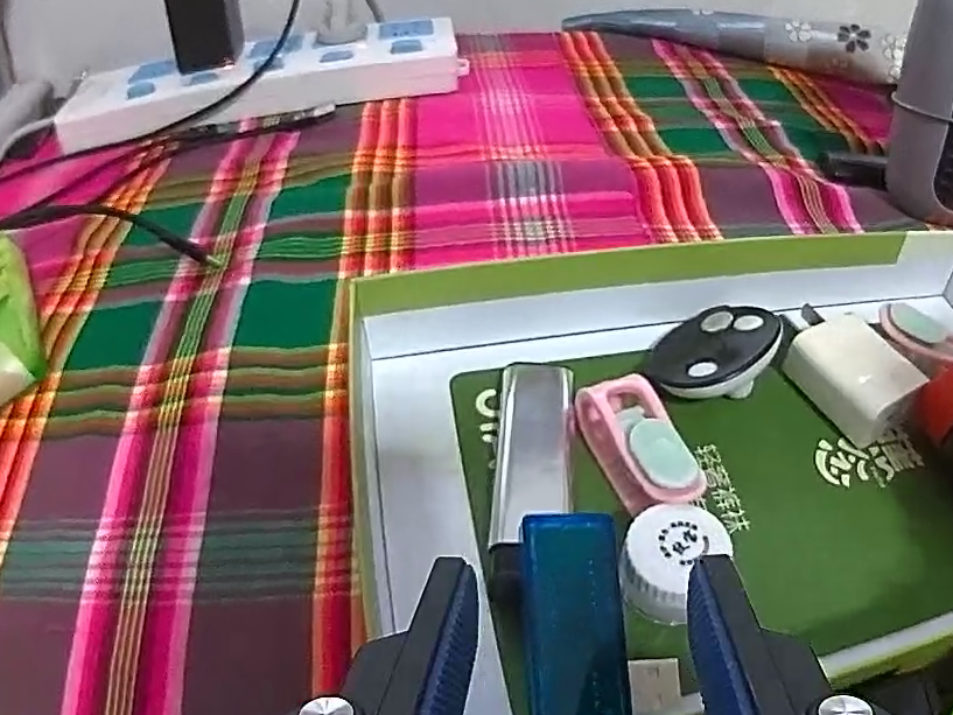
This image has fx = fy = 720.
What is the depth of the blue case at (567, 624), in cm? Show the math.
Physical size ≈ 2.2 cm
Edge pixels: (524, 628), (623, 620)
Size in pixels = √((623 − 524)² + (628 − 620)²) = 99 px
Distance from the camera = focal length × physical size ÷ size in pixels = 720 × 2.2 ÷ 99 = 16.0 cm
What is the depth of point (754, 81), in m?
0.44
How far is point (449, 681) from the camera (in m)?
0.09
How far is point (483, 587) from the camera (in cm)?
18.1
